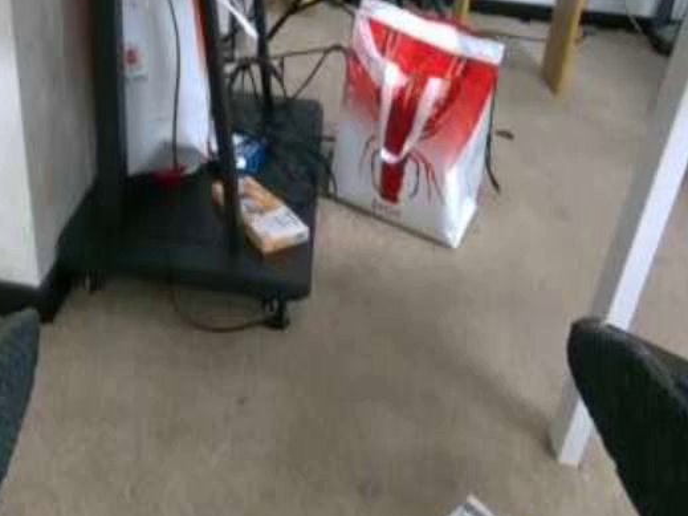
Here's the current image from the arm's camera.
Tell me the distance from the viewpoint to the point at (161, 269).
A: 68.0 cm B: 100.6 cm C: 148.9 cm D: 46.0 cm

B

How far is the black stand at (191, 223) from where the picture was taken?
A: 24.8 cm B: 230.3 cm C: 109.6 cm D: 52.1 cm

C

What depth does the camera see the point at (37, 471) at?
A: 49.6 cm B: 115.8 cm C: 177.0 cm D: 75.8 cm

D

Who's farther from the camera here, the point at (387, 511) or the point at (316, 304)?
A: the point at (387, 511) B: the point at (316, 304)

B

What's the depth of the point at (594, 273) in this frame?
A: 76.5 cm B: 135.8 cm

B

